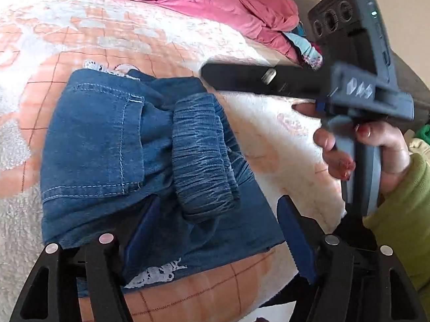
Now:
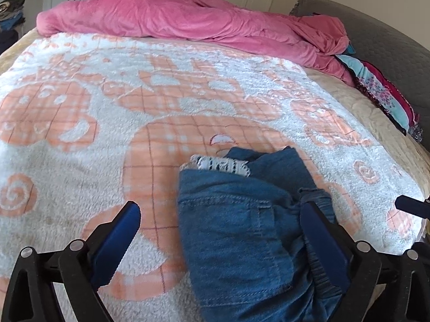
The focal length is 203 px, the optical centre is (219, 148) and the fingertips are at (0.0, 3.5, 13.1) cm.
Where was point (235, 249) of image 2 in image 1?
[83, 135]
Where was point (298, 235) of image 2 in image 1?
[166, 131]
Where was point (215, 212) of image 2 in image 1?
[79, 99]
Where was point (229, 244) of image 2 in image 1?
[80, 130]
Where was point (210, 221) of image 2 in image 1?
[70, 106]
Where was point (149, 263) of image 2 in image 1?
[16, 159]
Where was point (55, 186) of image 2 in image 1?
out of view
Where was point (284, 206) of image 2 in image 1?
[161, 107]
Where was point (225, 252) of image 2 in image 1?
[72, 137]
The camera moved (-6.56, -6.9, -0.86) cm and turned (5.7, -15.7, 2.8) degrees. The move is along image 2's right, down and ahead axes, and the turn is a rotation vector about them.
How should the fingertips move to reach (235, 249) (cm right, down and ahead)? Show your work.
Same point in image 1: (83, 135)
Lens distortion: too large to triangulate
Depth by eye ≈ 13.8 cm
Right of the camera ≈ 1.2 cm
Down from the camera ≈ 7.5 cm
From the fingertips = (right, down, depth) - fingertips = (1.2, 7.5, 13.8) - (0.0, 3.5, 13.1) = (1.2, 4.0, 0.7) cm
Between the fingers? no
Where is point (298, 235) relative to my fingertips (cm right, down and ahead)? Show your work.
Same point in image 1: (166, 131)
Lens distortion: too large to triangulate
Depth by eye ≈ 15.9 cm
Right of the camera ≈ 7.0 cm
Down from the camera ≈ 7.7 cm
From the fingertips = (right, down, depth) - fingertips = (7.0, 7.7, 15.9) - (0.0, 3.5, 13.1) = (7.0, 4.2, 2.8) cm
Between the fingers? no
